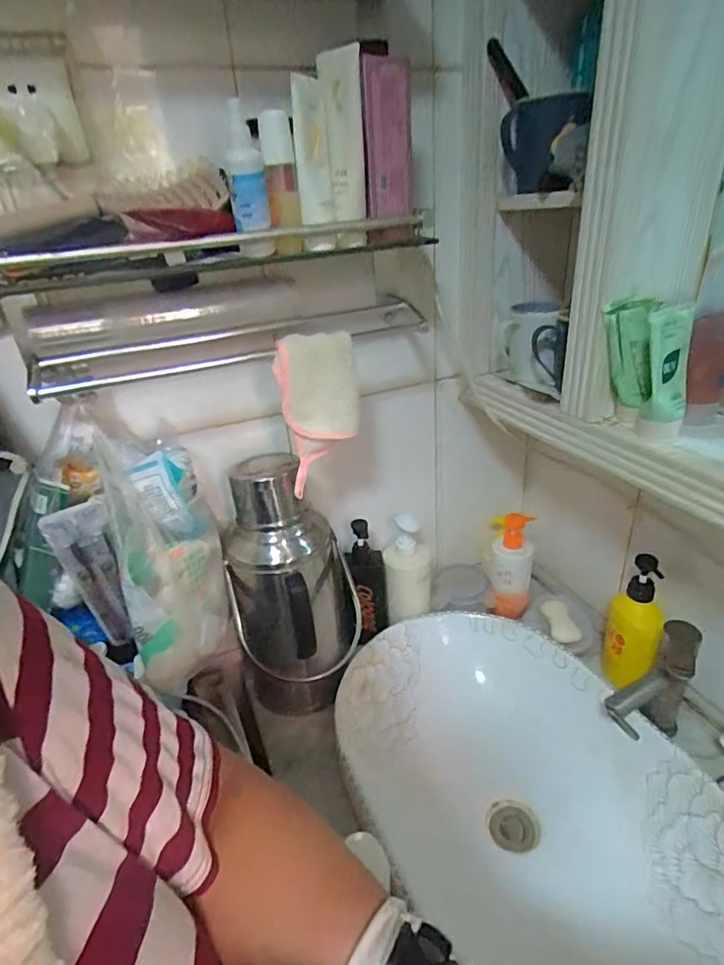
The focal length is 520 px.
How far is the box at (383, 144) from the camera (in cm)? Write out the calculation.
Edge pixels: (385, 51), (394, 241)
Actual size ≈ 20.8 cm
Size in the image = √((394 - 385)² + (241 - 51)²) = 190 px
Depth = focal length × actual size / size in the image = 520 × 20.8 / 190 = 56.9 cm
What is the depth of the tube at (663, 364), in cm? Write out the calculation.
Edge pixels: (674, 304), (657, 442)
Actual size ≈ 14.6 cm
Size in the image = √((674 - 657)² + (442 - 304)²) = 139 px
Depth = focal length × actual size / size in the image = 520 × 14.6 / 139 = 54.6 cm
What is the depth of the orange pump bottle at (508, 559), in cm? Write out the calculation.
Edge pixels: (513, 512), (508, 618)
Actual size ≈ 19.5 cm
Size in the image = √((513 - 508)² + (618 - 512)²) = 106 px
Depth = focal length × actual size / size in the image = 520 × 19.5 / 106 = 95.7 cm
